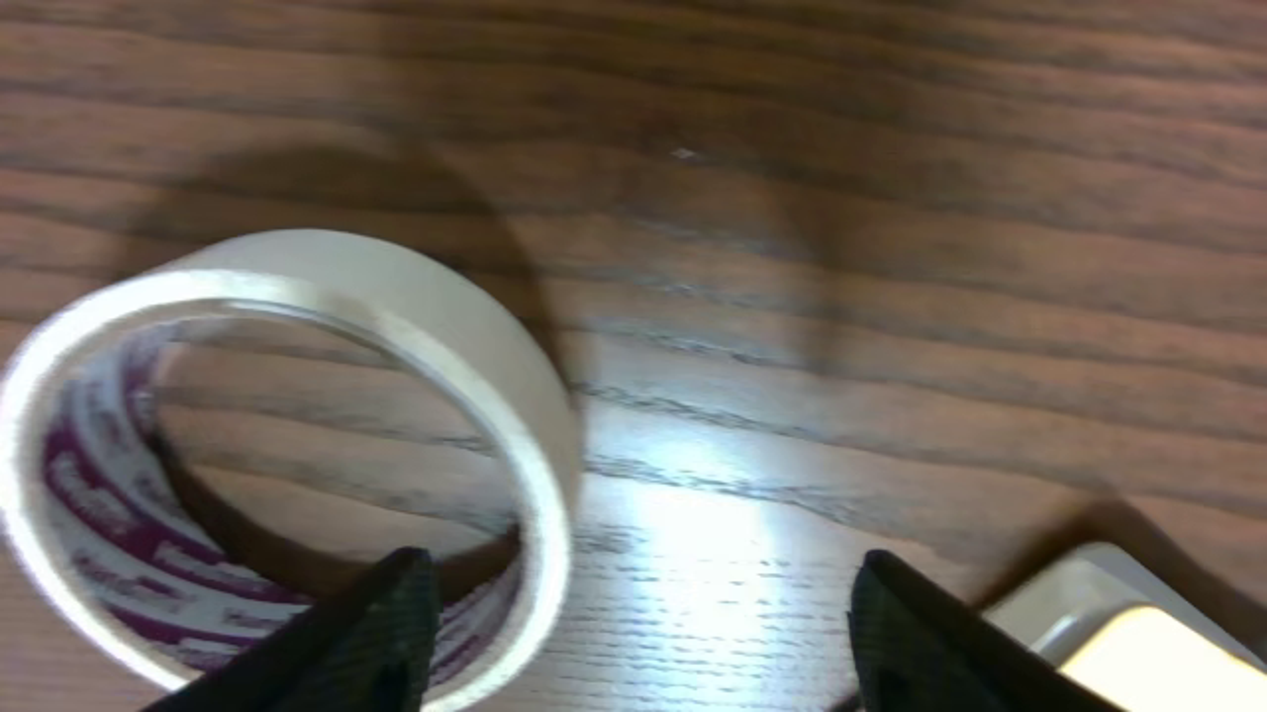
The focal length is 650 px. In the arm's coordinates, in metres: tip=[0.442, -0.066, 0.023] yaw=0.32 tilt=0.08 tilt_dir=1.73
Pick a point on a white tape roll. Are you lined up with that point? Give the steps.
White tape roll: pixel (129, 570)
Going straight down, the gripper lands at: (631, 470)
Offset right in the image ≈ -0.089 m
Offset up in the image ≈ -0.012 m
Image right, in the arm's axes = (cos(yaw), sin(yaw)) = (cos(0.32), sin(0.32)) = (0.949, 0.315)
Image up, in the arm's axes = (-sin(yaw), cos(yaw)) = (-0.315, 0.949)
Move = offset right * image right + offset up * image up = -0.089 * (0.949, 0.315) + (-0.012) * (-0.315, 0.949) = (-0.081, -0.039) m
Target = tip + move = (0.442, -0.066) + (-0.081, -0.039) = (0.361, -0.105) m
Distance to move = sqrt((-0.081)^2 + (-0.039)^2) = 0.090 m
Lined up (within 0.02 m)? 0.090 >= 0.02, so no
